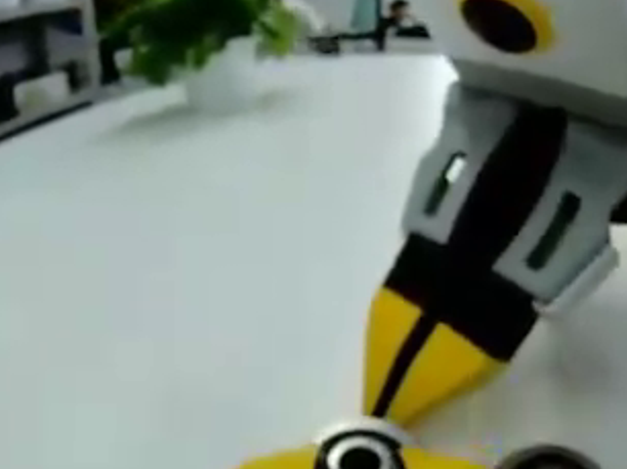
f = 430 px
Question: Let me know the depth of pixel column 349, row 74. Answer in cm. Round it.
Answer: It's 108 cm away.

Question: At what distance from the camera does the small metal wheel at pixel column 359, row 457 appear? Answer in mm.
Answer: 122 mm.

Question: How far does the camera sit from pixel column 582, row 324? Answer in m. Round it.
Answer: 0.19 m.

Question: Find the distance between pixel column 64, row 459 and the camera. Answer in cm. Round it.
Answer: It's roughly 14 cm from the lens.

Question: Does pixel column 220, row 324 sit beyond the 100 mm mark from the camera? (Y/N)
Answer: Y

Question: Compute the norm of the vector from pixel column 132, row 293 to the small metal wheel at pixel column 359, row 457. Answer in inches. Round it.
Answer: Somewhere around 7 in.

